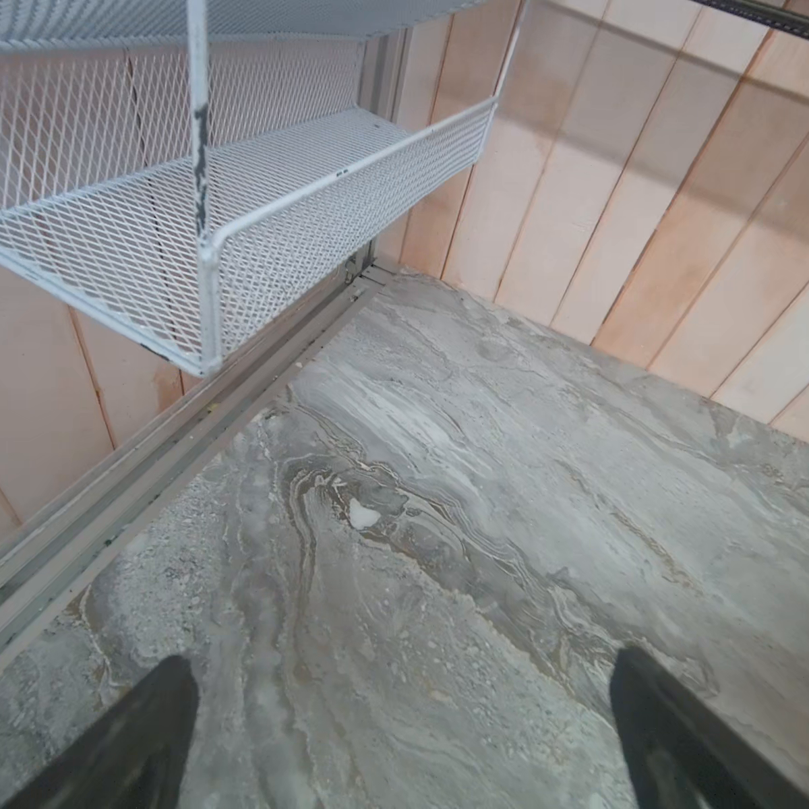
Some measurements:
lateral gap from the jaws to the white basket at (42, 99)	left: 13.9 cm
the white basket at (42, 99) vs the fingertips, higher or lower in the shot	higher
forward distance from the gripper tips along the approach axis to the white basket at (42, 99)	14.3 cm
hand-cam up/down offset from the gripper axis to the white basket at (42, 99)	up: 11.1 cm
